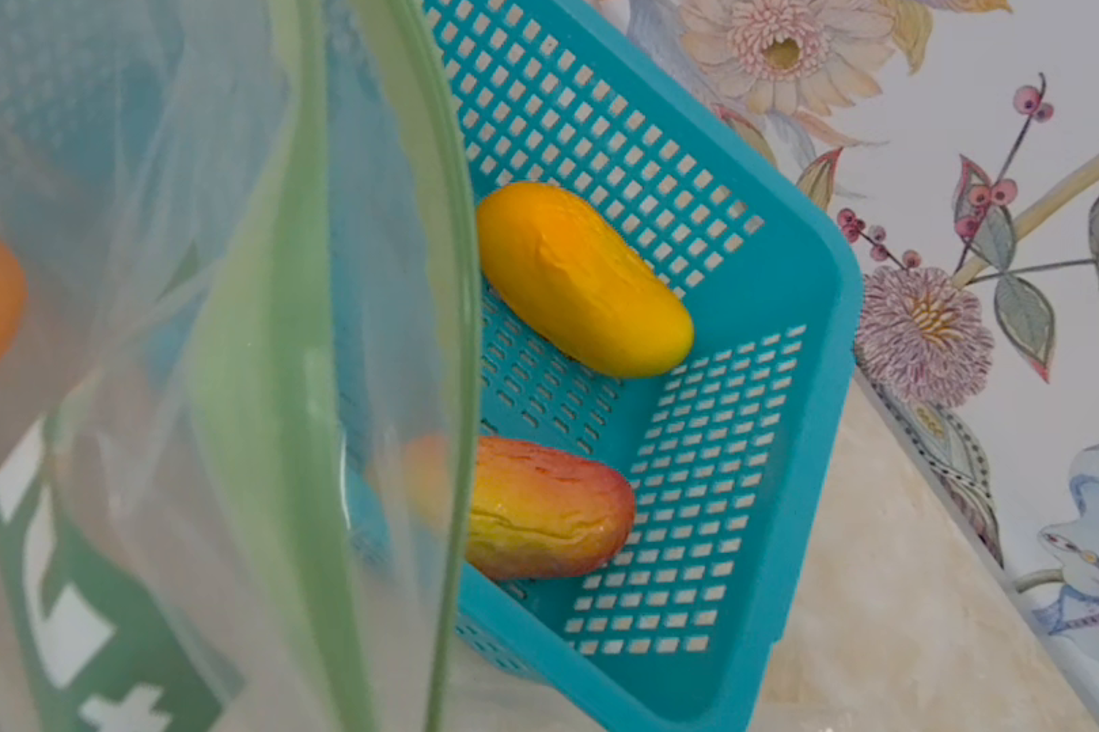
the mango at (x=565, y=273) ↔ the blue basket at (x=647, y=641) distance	15.9 cm.
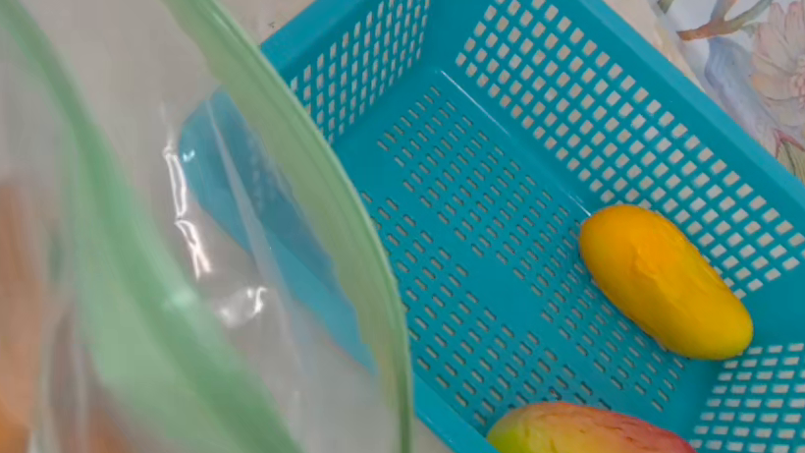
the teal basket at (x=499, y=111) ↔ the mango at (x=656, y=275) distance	15.1 cm.
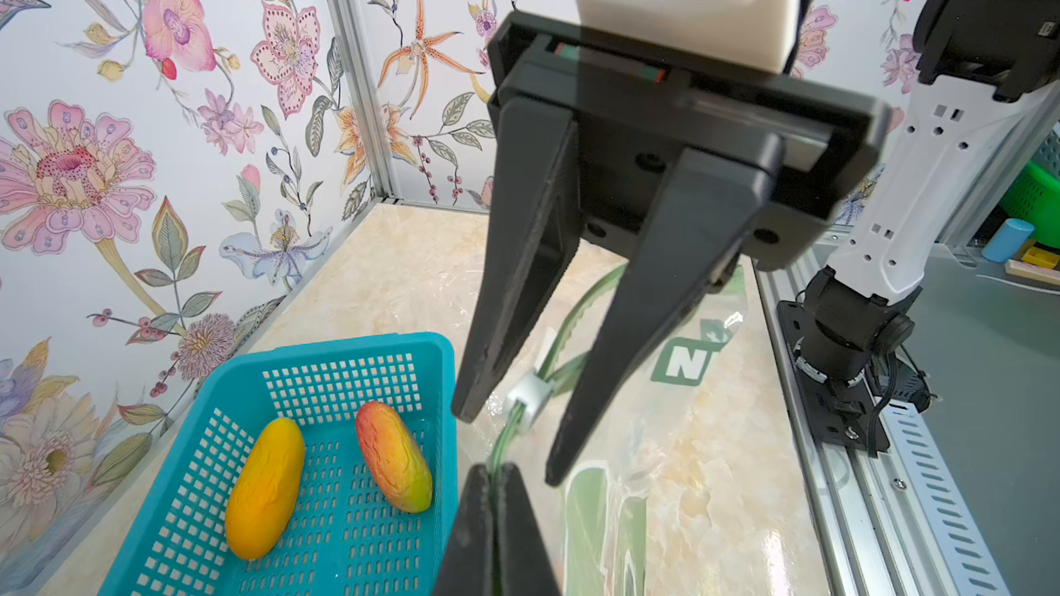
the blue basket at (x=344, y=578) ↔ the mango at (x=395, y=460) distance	10.1 cm.
